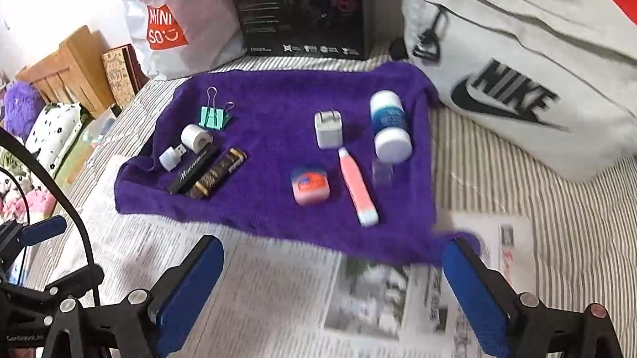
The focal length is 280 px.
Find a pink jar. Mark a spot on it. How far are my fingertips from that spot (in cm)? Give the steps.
Where the fingertips would meet: pixel (336, 238), depth ≈ 12.9 cm
Pink jar: pixel (310, 186), depth ≈ 25.3 cm
Ahead = object depth − fingertip depth = 25.3 − 12.9 = 12.4 cm
Right of the fingertips ≈ -2.2 cm
Down from the fingertips ≈ -1.4 cm
Straight-line distance = √(ahead² + right² + down²) = √(12.4² + (-2.2)² + (-1.4)²) = 12.7 cm
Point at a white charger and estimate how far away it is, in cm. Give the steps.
Pixel: (329, 130)
Edges: (327, 111), (329, 149)
Span in the image = √((329 − 327)² + (149 − 111)²) = 38 px
True span ≈ 4.1 cm
Distance = focal length × true span / span in the image = 280 × 4.1 / 38 = 30.2 cm
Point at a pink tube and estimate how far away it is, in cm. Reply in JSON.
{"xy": [359, 187], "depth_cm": 25.8}
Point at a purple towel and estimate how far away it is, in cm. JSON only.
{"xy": [274, 106], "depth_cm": 36.0}
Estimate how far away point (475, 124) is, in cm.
31.7
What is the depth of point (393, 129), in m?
0.27
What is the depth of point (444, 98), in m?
0.32
